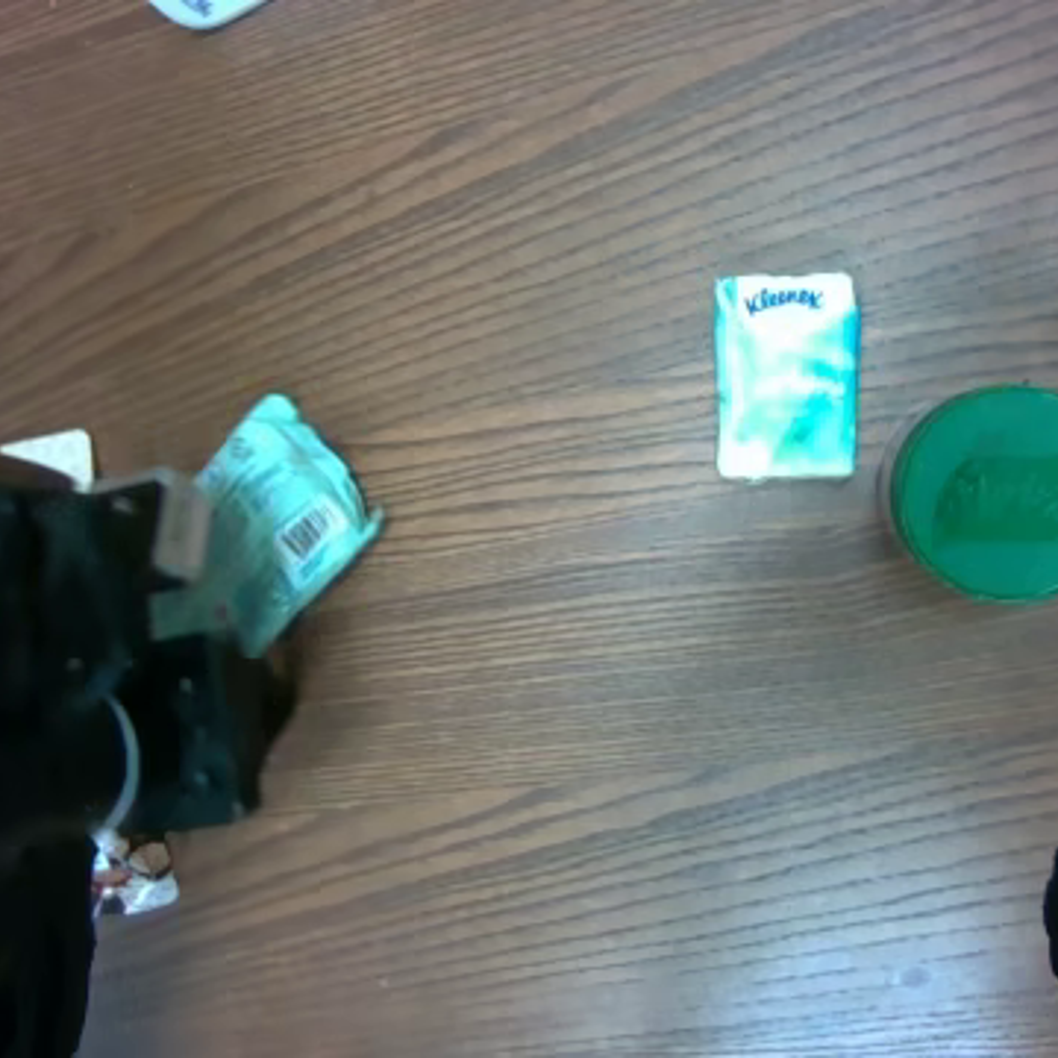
Query: A point further along the ray from the teal packet at pixel x=280, y=524 past the tissue pack lies on which side of the tissue pack, left or right?
a) right
b) left
Result: a
Query: To swap the places of the tissue pack and the teal packet at pixel x=280, y=524, which way in the image must the tissue pack move, right or left?
a) right
b) left
Result: b
